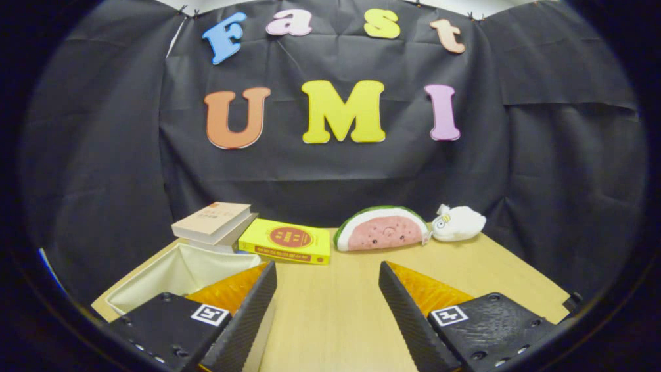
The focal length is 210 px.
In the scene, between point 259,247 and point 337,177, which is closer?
point 259,247

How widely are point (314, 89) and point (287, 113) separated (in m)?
0.170

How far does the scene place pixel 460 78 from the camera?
0.796 meters

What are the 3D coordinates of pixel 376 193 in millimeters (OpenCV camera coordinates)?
(204, 40, 935)

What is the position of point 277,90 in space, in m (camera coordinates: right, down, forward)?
(-0.241, -0.486, 0.838)

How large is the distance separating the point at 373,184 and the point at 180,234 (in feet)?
2.587

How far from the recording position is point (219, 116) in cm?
84.9

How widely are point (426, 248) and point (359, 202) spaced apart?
39.6cm

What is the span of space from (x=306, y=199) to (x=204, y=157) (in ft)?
1.782

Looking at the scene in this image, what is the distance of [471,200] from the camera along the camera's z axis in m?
0.940

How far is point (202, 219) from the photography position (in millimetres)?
585

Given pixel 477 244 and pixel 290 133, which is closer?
pixel 477 244

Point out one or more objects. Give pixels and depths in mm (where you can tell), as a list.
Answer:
- flat yellow book (286, 242): 594 mm
- storage box (173, 273)
- small white plush toy (458, 223): 603 mm
- watermelon-slice plush (380, 231): 619 mm

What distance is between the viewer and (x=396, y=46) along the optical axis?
0.782m

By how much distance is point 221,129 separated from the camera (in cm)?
86.1

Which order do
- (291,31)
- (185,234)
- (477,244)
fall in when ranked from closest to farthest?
1. (185,234)
2. (477,244)
3. (291,31)

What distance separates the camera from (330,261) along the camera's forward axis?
1.949 ft

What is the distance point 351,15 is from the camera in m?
0.733
